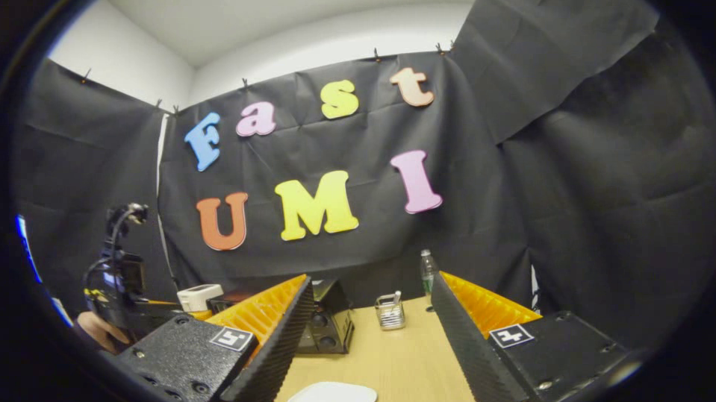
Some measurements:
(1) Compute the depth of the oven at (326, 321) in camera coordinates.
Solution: The oven at (326, 321) sits about 48.0 centimeters away.
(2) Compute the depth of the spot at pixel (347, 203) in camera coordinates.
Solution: The spot at pixel (347, 203) sits about 106.9 centimeters away.
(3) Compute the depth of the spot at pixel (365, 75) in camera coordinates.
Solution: The spot at pixel (365, 75) sits about 121.2 centimeters away.
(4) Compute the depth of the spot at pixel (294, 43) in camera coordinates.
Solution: The spot at pixel (294, 43) sits about 188.9 centimeters away.
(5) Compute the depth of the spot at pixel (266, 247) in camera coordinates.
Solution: The spot at pixel (266, 247) sits about 104.4 centimeters away.
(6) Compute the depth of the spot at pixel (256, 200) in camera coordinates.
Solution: The spot at pixel (256, 200) sits about 110.3 centimeters away.
